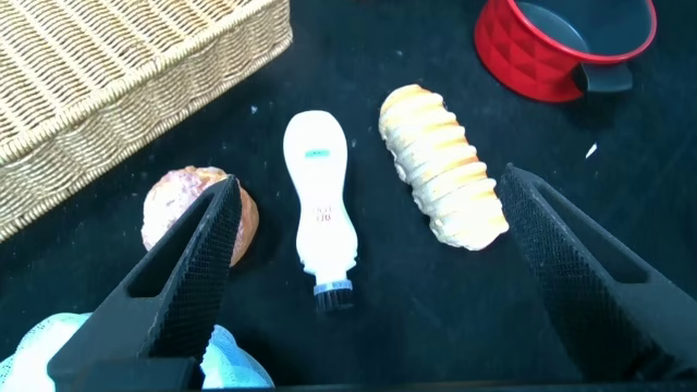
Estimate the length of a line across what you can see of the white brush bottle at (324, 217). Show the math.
Physical span ≈ 14.7 cm
Endpoints: (310, 111), (336, 308)
Span in pixels = √((336 - 310)² + (308 - 111)²) = 199 px
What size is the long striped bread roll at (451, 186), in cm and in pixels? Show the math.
Physical span ≈ 14.5 cm
Endpoints: (394, 91), (487, 246)
Span in pixels = √((487 - 394)² + (246 - 91)²) = 181 px
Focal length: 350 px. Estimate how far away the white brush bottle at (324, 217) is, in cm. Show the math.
Distance = focal length · physical span / span in pixels = 350 · 14.7 / 199 = 25.9 cm
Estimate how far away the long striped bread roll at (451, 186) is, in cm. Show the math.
Distance = focal length · physical span / span in pixels = 350 · 14.5 / 181 = 28.0 cm
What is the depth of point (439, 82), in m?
0.342
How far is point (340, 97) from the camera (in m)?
0.322
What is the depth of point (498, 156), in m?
0.319
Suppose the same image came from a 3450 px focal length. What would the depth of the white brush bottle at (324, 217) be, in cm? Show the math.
Distance = focal length · physical span / span in pixels = 3450 · 14.7 / 199 = 254.8 cm
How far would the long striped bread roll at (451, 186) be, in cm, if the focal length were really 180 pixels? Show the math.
Distance = focal length · physical span / span in pixels = 180 · 14.5 / 181 = 14.4 cm
